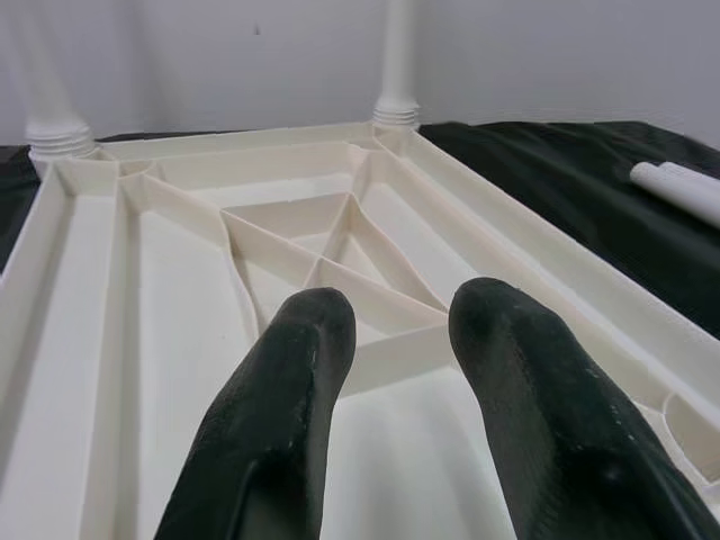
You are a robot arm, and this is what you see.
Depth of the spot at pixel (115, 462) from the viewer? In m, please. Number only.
0.183
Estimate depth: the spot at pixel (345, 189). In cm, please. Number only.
42.0
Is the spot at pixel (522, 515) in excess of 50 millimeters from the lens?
yes
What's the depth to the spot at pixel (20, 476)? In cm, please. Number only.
16.9
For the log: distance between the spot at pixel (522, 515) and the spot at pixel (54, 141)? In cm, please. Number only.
44.2
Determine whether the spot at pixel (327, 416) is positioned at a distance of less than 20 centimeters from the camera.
yes
